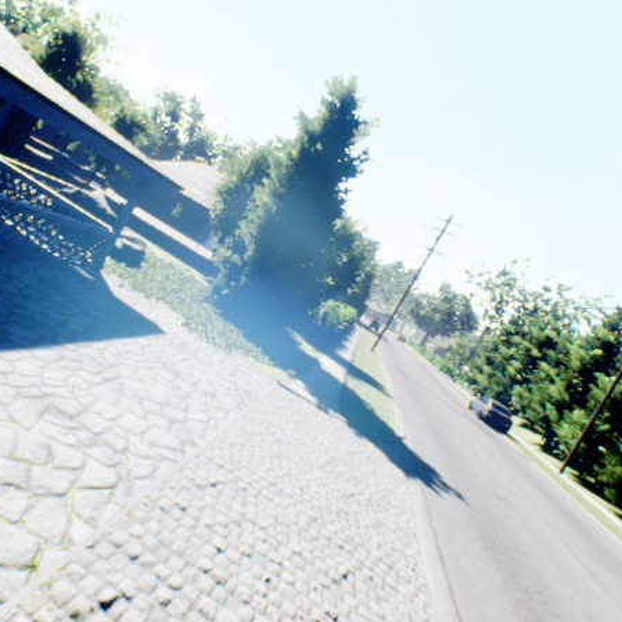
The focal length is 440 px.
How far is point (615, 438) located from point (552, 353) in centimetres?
1385

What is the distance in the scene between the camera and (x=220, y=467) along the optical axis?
5638 mm

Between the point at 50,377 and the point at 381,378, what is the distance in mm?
18598

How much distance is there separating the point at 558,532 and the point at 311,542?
11.2 meters

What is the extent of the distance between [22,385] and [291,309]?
498 inches

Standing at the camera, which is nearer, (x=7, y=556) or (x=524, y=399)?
(x=7, y=556)

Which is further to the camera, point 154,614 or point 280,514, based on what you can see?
point 280,514

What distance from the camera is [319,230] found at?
17.0 metres

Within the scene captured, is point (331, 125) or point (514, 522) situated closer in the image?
point (514, 522)

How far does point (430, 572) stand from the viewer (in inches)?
253

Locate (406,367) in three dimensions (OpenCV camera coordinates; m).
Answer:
(8.27, 4.82, 41.08)

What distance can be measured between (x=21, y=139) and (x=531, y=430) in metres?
42.0

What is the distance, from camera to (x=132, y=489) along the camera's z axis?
14.1ft

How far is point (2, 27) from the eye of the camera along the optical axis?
1766 cm

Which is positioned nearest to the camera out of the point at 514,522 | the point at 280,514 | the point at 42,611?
the point at 42,611

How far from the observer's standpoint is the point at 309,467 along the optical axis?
7.18 m

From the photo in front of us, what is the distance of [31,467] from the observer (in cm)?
374

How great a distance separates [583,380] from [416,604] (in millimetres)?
34839

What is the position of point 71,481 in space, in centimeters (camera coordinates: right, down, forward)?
(-212, 149, 389)

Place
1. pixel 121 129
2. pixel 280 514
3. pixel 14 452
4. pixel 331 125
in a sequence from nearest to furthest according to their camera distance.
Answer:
pixel 14 452, pixel 280 514, pixel 331 125, pixel 121 129

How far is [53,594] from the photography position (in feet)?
9.56

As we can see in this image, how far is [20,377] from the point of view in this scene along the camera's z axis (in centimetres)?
479

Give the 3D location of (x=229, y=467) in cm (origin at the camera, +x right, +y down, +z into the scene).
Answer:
(-106, 195, 576)
